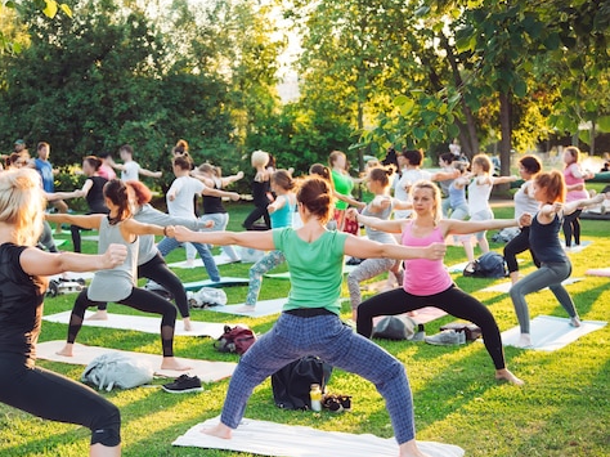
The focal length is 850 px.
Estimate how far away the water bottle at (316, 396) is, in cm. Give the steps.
Edges: (315, 383), (317, 411)
Physical size ≈ 22.5 cm
Size in the image = √((317 - 315)² + (411 - 383)²) = 28 px
Distance from the camera = focal length · physical size / size in the image = 850 · 22.5 / 28 = 683.0 cm
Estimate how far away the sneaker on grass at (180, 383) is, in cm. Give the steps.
Edges: (162, 386), (202, 384)
Physical size ≈ 34.9 cm
Size in the image = √((202 - 162)² + (386 - 384)²) = 40 px
Distance from the camera = focal length · physical size / size in the image = 850 · 34.9 / 40 = 741.6 cm
